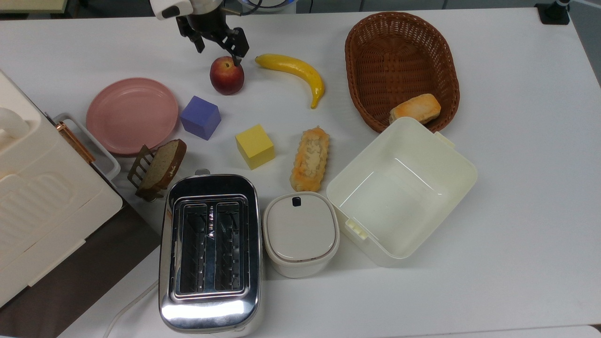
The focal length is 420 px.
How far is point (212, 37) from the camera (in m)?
0.84
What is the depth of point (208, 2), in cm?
73.8
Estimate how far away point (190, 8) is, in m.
0.74
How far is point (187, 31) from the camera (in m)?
0.89
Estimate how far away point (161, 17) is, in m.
0.74
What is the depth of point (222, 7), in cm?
79.1
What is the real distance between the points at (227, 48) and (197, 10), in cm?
12.1
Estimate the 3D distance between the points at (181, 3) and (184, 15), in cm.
12.1
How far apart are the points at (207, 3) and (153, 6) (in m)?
0.10
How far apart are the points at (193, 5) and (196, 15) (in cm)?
3.4
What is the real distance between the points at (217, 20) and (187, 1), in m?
0.08
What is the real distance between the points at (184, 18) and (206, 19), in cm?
9.7
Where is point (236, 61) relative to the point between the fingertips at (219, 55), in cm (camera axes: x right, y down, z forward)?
4.1, 2.0, -2.4
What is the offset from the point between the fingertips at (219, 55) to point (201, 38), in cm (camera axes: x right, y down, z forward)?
-3.8, -3.4, -1.2
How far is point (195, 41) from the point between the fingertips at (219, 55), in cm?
5.9
